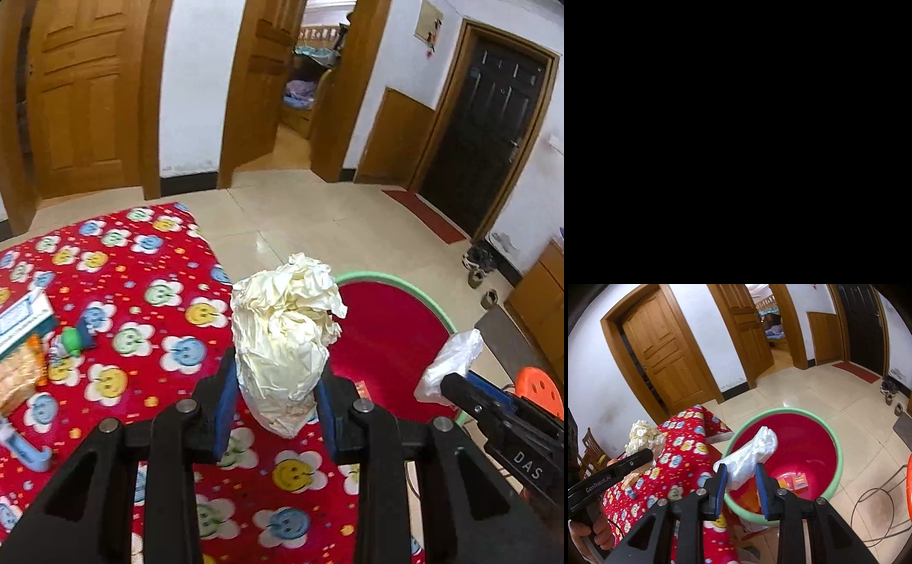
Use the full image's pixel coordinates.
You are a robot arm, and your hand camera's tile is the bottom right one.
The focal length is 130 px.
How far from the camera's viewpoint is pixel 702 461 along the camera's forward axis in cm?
24.8

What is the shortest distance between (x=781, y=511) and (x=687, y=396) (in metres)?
1.92

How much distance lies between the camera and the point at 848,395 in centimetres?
98.0

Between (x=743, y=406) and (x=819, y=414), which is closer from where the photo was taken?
(x=819, y=414)

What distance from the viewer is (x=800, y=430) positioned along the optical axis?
292 mm

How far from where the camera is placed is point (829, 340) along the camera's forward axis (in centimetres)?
131.8

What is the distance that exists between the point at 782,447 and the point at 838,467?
0.677 feet

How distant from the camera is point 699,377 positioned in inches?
60.78

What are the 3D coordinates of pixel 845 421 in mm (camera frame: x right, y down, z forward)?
(837, -93, 798)

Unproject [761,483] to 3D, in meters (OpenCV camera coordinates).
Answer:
(0.015, 0.036, 0.091)

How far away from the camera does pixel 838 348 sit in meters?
1.42

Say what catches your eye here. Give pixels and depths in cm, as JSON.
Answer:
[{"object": "scrunched white plastic bag", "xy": [751, 455], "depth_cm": 12.0}]

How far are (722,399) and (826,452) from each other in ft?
4.95

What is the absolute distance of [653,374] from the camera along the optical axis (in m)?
1.43

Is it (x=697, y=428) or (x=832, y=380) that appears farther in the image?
(x=832, y=380)

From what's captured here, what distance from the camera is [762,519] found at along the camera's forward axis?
0.492 feet

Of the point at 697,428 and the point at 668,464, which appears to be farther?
the point at 697,428

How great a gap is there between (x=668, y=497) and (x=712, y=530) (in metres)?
0.12
